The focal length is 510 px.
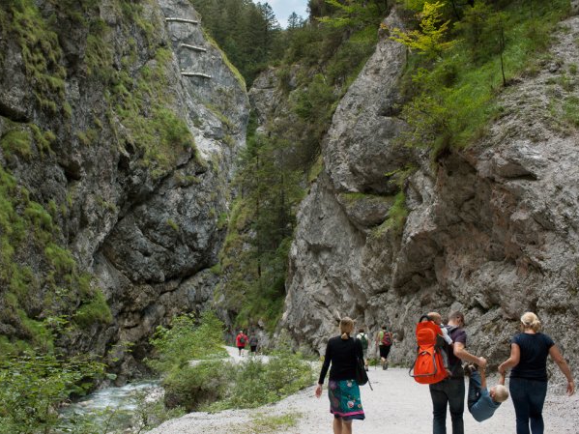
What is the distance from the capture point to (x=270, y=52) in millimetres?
65601

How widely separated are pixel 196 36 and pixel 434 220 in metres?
48.8

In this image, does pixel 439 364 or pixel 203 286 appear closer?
pixel 439 364

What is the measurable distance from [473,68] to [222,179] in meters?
36.6

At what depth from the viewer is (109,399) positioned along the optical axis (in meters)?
22.9

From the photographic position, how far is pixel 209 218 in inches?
1753

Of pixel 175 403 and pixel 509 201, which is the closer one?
pixel 509 201

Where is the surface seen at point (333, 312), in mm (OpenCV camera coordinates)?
(2126, 4621, 25032)

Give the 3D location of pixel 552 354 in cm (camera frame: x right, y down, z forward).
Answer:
(288, 151, 586)

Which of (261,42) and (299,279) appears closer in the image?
(299,279)

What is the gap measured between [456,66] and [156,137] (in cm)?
2588

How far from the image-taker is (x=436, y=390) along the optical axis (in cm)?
615

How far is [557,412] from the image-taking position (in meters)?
8.51

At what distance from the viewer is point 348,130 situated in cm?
2443

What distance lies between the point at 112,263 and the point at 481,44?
27055mm

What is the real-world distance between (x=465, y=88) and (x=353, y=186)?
853 centimetres

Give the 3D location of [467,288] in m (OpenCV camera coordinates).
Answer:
(5.11, 2.06, 15.21)

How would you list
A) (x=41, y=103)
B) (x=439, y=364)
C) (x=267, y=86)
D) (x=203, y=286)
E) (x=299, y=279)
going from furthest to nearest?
(x=267, y=86)
(x=203, y=286)
(x=299, y=279)
(x=41, y=103)
(x=439, y=364)

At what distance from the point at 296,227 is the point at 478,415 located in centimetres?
2534

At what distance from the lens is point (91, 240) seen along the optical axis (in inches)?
1103

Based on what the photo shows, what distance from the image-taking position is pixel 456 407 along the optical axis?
6.05m

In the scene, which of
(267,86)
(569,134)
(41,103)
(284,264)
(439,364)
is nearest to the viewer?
(439,364)

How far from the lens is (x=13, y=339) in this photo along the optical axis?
15948 millimetres
